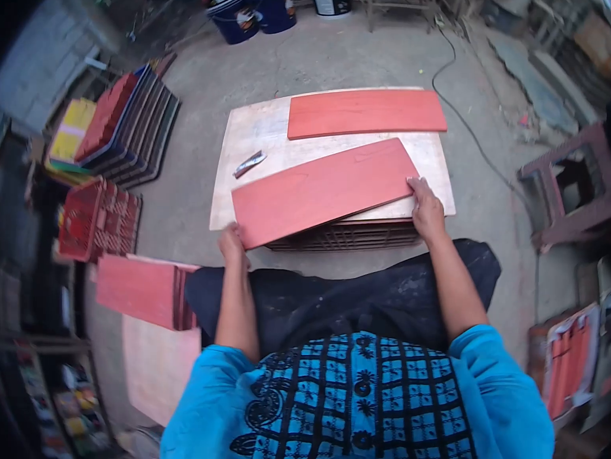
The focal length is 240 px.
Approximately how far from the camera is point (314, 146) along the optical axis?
590mm

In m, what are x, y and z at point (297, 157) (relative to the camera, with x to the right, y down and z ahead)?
(-0.023, -0.179, 0.595)

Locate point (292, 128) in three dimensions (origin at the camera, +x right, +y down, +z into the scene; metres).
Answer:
(-0.039, -0.267, 0.605)

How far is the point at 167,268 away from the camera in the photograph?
487mm

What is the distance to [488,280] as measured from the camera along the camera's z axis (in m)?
0.365

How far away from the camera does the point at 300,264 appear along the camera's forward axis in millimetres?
848

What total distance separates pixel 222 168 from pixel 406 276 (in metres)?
0.543

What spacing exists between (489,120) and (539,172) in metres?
0.375

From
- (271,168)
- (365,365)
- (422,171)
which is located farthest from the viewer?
(271,168)

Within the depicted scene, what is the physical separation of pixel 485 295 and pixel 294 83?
121.4cm

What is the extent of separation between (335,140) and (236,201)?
28.2 cm

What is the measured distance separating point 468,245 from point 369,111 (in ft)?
1.350

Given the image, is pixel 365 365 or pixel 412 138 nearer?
pixel 365 365

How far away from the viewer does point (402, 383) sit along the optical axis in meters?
0.204

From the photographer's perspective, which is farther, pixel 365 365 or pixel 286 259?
pixel 286 259

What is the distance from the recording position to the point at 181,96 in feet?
4.176

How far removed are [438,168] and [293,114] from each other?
404 mm

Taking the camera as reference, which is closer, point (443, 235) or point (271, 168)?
point (443, 235)

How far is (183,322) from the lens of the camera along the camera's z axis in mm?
496

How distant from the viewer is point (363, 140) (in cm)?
56.5

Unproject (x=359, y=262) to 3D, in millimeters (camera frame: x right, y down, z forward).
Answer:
(178, 111, 796)

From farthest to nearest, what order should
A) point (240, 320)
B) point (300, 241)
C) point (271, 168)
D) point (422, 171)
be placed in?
1. point (300, 241)
2. point (271, 168)
3. point (422, 171)
4. point (240, 320)

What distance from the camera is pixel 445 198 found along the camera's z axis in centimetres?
48.0
